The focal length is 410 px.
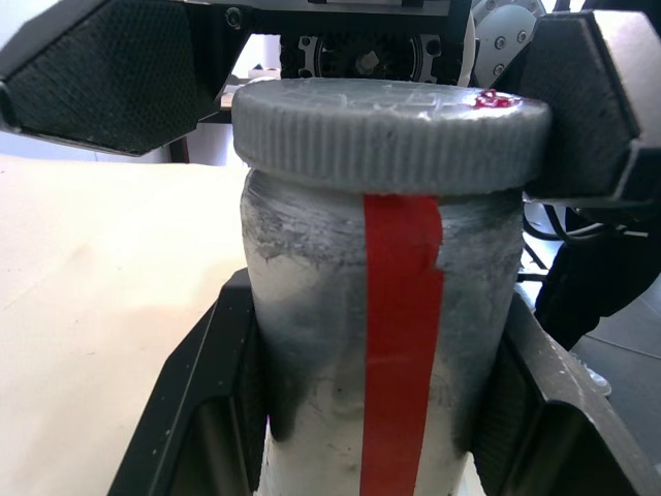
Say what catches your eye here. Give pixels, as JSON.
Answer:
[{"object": "grey lid", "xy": [386, 130]}]

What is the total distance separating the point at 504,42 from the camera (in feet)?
0.572

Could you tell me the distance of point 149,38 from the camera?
69 mm

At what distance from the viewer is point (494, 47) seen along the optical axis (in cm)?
17.6

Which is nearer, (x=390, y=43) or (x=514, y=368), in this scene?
(x=514, y=368)

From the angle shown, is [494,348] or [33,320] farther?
[33,320]

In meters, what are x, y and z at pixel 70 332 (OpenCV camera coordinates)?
(-0.187, 0.059, 0.290)

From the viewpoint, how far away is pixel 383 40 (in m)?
0.109

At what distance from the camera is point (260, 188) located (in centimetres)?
6.1

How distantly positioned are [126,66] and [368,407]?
0.068 meters

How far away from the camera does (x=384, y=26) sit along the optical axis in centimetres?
10.2

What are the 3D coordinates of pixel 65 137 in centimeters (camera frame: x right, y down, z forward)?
(-4.1, -1.7, 6.2)

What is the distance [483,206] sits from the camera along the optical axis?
57 mm

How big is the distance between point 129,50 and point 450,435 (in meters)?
0.084

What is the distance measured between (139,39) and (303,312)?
0.053 meters

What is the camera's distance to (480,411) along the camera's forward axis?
71 mm

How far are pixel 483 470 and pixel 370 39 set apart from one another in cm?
10.3
